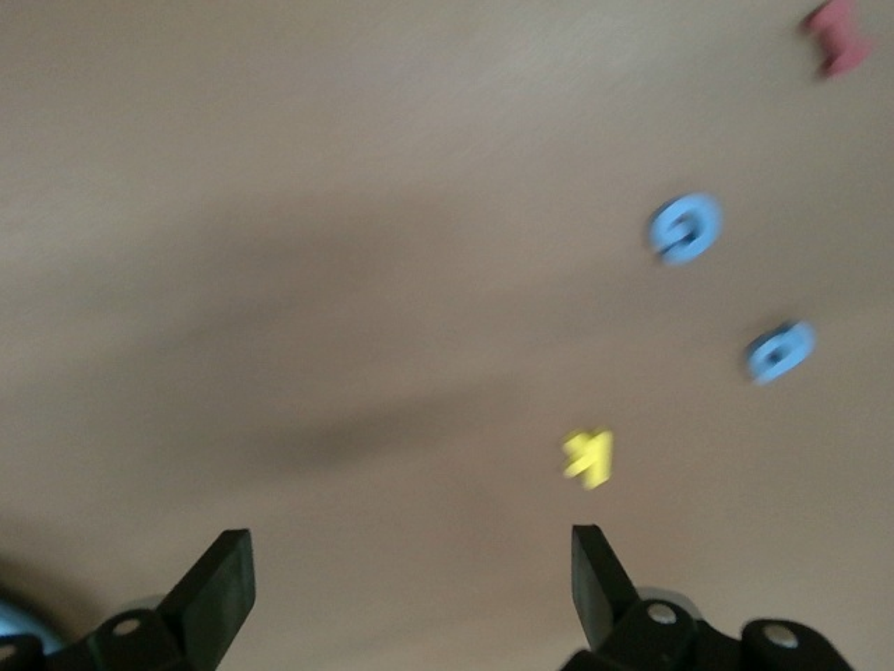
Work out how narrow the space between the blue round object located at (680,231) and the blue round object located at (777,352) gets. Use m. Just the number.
0.065

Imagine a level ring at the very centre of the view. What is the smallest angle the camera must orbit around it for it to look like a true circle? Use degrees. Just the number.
19

